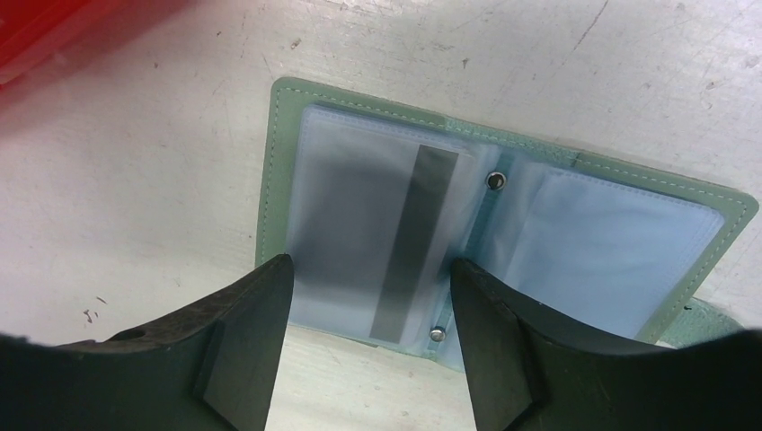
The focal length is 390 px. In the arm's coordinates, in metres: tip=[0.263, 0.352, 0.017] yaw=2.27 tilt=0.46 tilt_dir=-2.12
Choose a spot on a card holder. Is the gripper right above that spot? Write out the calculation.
Card holder: at (593, 242)
Where the gripper would land: (371, 259)
Gap right in the image ≈ 0.081 m
Gap up in the image ≈ 0.012 m
Image right, in the arm's axes = (cos(yaw), sin(yaw)) = (cos(2.27), sin(2.27)) = (-0.644, 0.765)
Image up, in the arm's axes = (-sin(yaw), cos(yaw)) = (-0.765, -0.644)
Move = gap right × image right + gap up × image up = 0.081 × (-0.644, 0.765) + 0.012 × (-0.765, -0.644) = (-0.061, 0.054) m
Target = tip + move = (0.263, 0.352) + (-0.061, 0.054) = (0.202, 0.406) m
Length of the move = √((-0.061)² + 0.054²) = 0.081 m
Lined up (within 0.02 m)? 0.081 ≥ 0.02, so no
